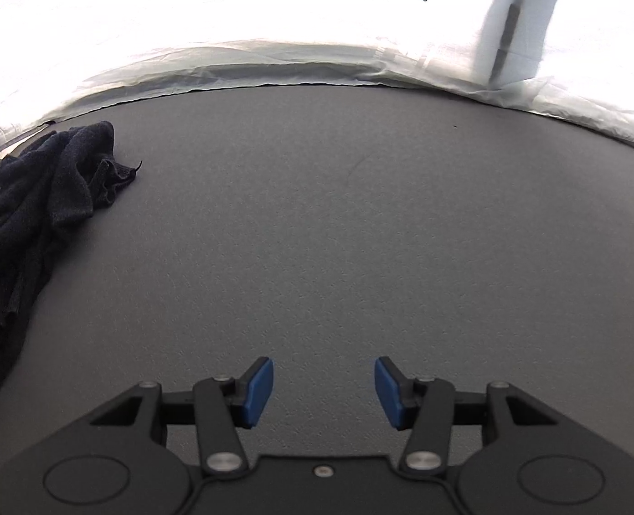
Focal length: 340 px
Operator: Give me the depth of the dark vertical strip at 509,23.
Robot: approximately 11.4 inches
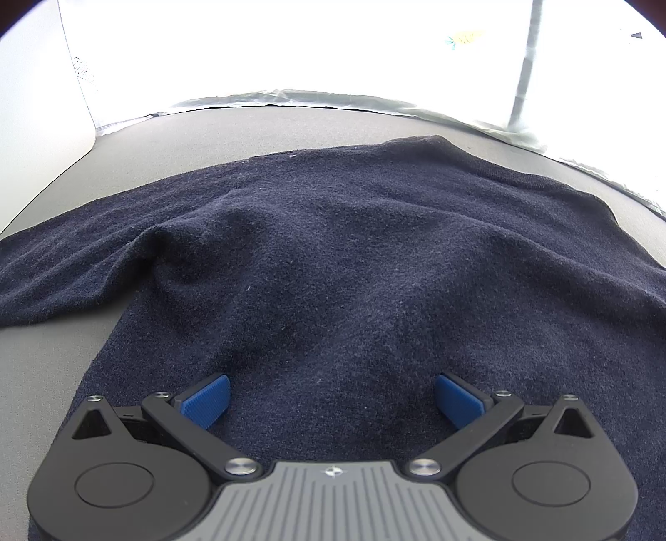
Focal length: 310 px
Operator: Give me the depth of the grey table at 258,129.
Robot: approximately 14.7 inches
